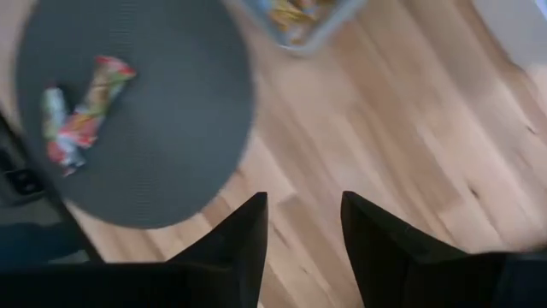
[INFO] the bars near <81, 115> depth (from camera): 15 inches
[INFO] measured depth of the point at <116, 82>: 14 inches
[INFO] the point at <528, 195> vs the point at <98, 225> nearer camera: the point at <528, 195>
[INFO] depth offset the point at <162, 242> relative to the point at <494, 179>: 3 inches
